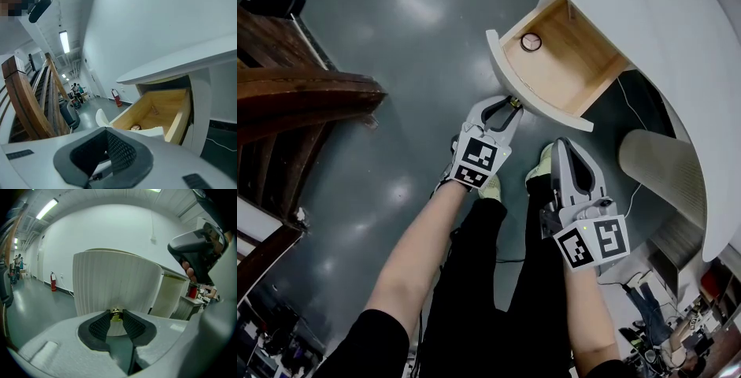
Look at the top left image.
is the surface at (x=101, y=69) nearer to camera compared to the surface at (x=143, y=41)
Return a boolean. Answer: false
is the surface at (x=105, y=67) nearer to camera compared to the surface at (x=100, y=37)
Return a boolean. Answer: false
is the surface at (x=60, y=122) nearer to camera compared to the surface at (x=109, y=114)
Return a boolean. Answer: true
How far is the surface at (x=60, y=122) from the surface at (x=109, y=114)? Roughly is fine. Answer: about 108 cm
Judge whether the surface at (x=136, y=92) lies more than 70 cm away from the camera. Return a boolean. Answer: true
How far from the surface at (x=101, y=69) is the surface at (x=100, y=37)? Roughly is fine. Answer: about 89 cm
